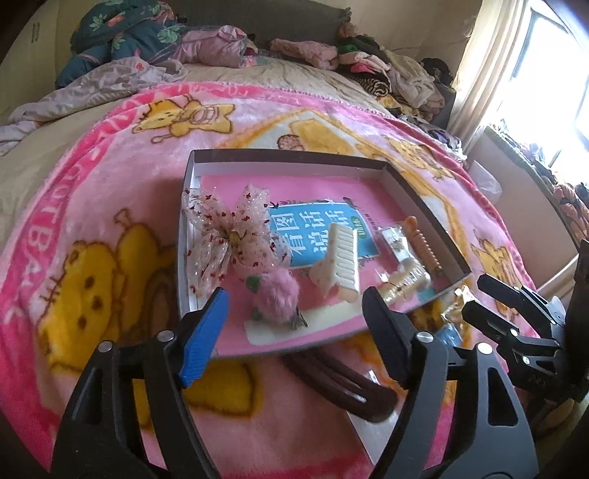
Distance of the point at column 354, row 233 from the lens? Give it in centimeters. 20.3 cm.
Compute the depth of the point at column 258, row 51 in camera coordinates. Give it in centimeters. 126.7 cm.
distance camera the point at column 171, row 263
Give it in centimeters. 18.3 cm.
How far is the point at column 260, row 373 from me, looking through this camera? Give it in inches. 5.8 in.
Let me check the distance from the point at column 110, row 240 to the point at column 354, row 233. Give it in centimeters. 24.0 cm.
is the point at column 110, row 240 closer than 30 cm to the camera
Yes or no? Yes.
